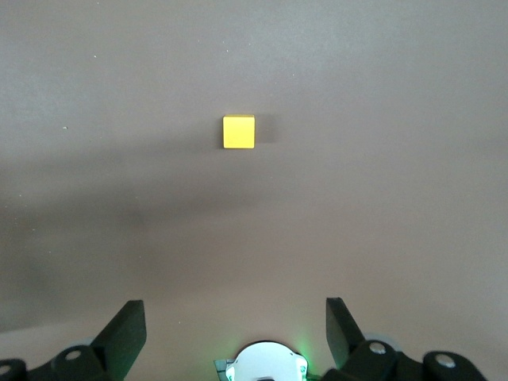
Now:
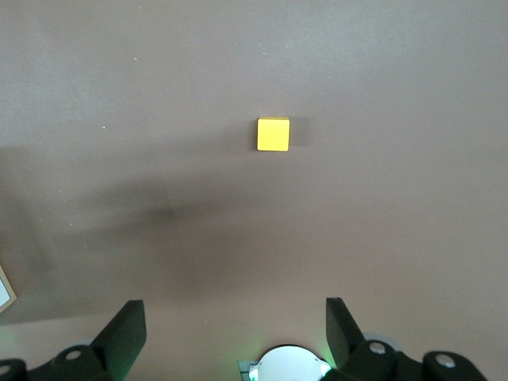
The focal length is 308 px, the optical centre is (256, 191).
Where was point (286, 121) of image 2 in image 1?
[252, 119]
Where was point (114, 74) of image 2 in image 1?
[73, 72]
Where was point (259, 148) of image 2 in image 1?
[226, 145]
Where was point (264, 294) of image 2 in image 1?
[238, 291]
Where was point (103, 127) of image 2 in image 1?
[64, 127]
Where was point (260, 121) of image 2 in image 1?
[225, 118]
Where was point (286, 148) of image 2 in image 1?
[252, 146]
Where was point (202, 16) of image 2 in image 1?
[163, 13]
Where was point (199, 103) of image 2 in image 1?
[164, 102]
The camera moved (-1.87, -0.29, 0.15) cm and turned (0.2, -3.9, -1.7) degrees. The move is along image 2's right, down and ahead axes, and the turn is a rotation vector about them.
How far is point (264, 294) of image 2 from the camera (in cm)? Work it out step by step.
Match in image 1: (238, 291)
Lens distortion: small
Without the rotation = (238, 291) rotated by (-0.2, 3.9, 1.7) degrees = (256, 292)
Shift in x = 256 - 264 = -8 px, too small to triangulate
Depth by eye ≈ 64.1 cm
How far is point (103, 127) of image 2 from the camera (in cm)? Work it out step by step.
Match in image 1: (64, 127)
Lens distortion: small
Without the rotation = (64, 127) rotated by (-0.2, 3.9, 1.7) degrees = (94, 125)
Shift in x = 94 - 103 = -9 px, too small to triangulate
Depth by eye ≈ 54.3 cm
